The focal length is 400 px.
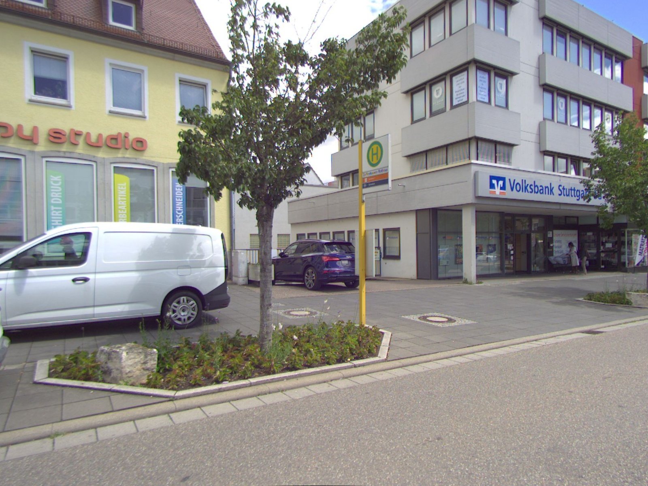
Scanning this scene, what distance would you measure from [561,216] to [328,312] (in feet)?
66.9

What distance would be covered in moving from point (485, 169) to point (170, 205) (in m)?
11.6

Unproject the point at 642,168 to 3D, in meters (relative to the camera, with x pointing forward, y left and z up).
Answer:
(12.30, -9.75, 2.19)

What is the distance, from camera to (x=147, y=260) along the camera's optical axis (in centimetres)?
669

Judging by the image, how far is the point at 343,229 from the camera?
22.2m

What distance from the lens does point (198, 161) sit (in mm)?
5099

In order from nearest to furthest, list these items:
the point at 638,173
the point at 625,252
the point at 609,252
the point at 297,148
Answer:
the point at 297,148
the point at 638,173
the point at 625,252
the point at 609,252

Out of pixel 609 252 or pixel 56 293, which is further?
pixel 609 252

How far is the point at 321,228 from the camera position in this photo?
959 inches

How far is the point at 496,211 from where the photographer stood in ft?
64.1

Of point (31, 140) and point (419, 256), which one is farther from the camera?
point (419, 256)

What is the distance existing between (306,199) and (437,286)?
13.3 metres

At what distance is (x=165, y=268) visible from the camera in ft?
22.4

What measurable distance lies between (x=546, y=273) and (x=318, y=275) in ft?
41.5

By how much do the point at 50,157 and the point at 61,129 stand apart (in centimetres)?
86

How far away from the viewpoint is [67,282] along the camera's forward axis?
602cm

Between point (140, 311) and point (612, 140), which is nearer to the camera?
point (140, 311)

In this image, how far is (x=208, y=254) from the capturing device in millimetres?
7319

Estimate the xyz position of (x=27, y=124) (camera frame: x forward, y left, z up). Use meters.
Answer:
(11.44, 8.54, 3.29)

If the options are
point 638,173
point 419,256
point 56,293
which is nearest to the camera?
point 56,293

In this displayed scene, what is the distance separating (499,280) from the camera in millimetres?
15288

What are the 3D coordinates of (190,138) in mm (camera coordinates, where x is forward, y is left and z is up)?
(4986, 1670, 1260)

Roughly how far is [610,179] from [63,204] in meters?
16.7
